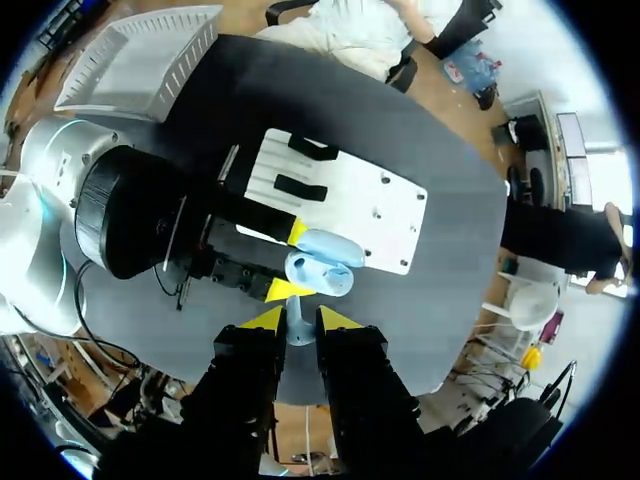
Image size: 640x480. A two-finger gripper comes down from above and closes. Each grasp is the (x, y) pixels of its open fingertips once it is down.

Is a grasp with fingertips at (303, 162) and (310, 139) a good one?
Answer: Yes

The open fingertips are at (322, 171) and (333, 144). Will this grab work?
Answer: Yes

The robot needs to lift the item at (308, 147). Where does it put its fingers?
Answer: [[306, 164], [314, 139]]

